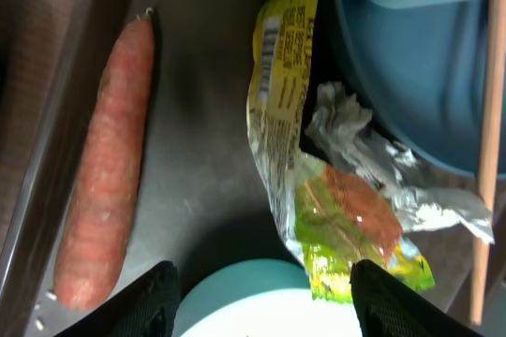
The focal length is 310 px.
If the hand sits mid-frame, which side of it, right or left, has more room to spare because of the carrot? right
Someone sees this photo reflected in a mirror. Which half, left or right, should they look at to find the carrot? right
